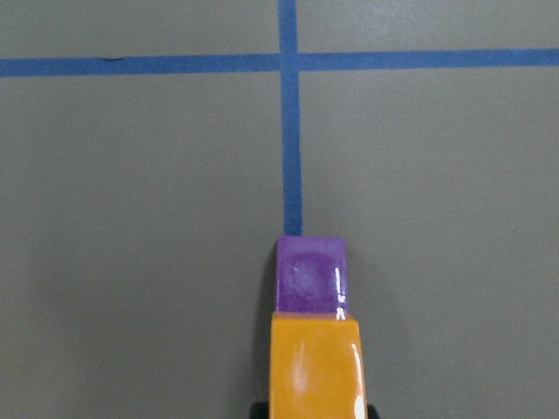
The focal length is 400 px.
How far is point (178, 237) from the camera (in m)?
0.208
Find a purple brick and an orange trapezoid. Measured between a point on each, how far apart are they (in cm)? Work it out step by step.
Purple brick: at (310, 275), depth ≈ 17.9 cm
Orange trapezoid: at (314, 366), depth ≈ 14.5 cm
Difference across the image ≈ 2.7 cm
Depth difference = 17.9 − 14.5 = 3.4 cm
Straight-line distance = √(difference across the image² + depth difference²) = √(2.7² + 3.4²) = 4.3 cm
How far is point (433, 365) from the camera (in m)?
0.203
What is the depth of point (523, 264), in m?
0.209
